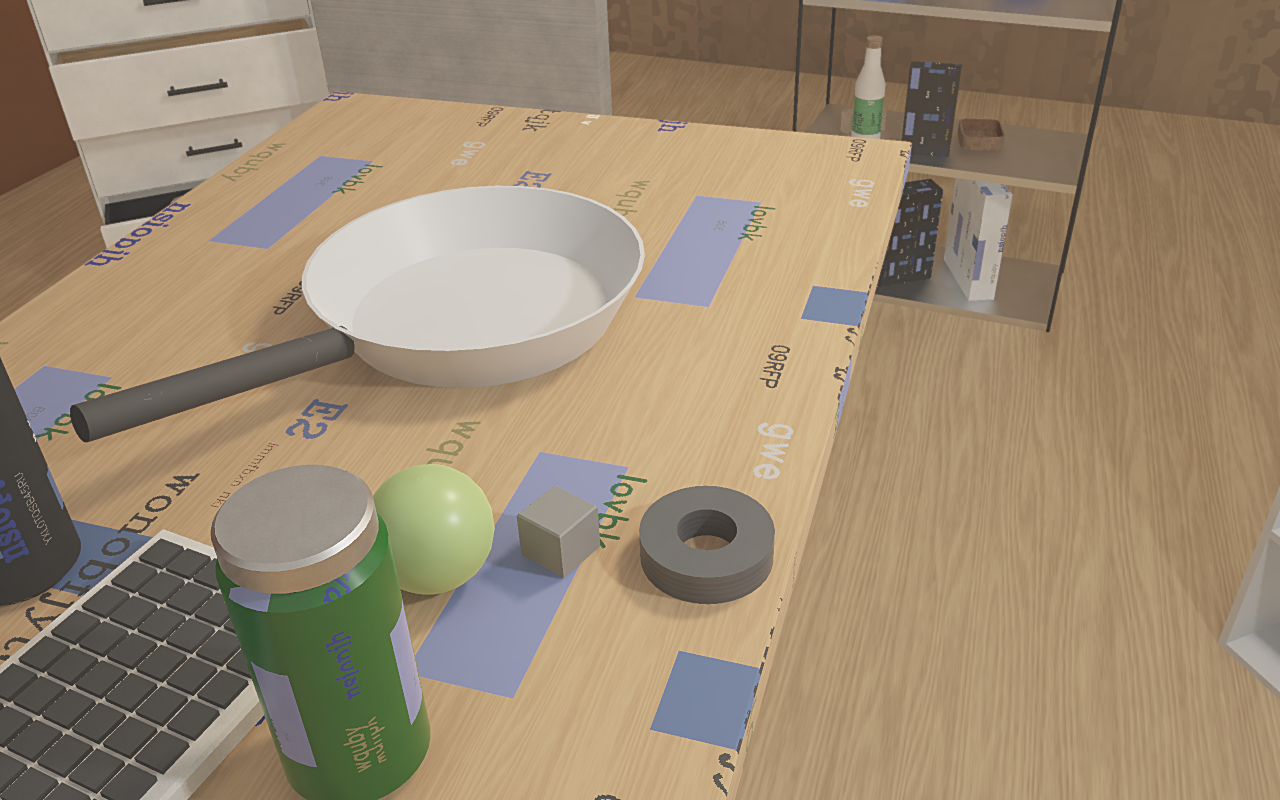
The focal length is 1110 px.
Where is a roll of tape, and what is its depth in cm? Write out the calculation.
Pixel: (707, 567)
Opposite edges: (640, 545), (773, 545)
Span in the image = 773 - 640 = 133 px
Physical span ≈ 6.9 cm
Depth = focal length · physical span / span in the image = 1110 · 6.9 / 133 = 57.6 cm
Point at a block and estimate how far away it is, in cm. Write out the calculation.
Pixel: (558, 531)
Opposite edges: (523, 510), (594, 550)
Span in the image = √((594 - 523)² + (550 - 510)²) = 81 px
Physical span ≈ 4.4 cm
Depth = focal length · physical span / span in the image = 1110 · 4.4 / 81 = 60.3 cm
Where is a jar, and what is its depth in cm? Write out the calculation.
Pixel: (323, 630)
Opposite edges: (243, 653), (406, 617)
Span in the image = √((406 - 243)² + (653 - 617)²) = 167 px
Physical span ≈ 6.3 cm
Depth = focal length · physical span / span in the image = 1110 · 6.3 / 167 = 41.9 cm
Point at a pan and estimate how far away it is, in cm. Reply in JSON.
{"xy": [430, 299], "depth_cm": 82.5}
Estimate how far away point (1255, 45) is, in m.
3.13
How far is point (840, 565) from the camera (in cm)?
181.2
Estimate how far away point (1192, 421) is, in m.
2.09
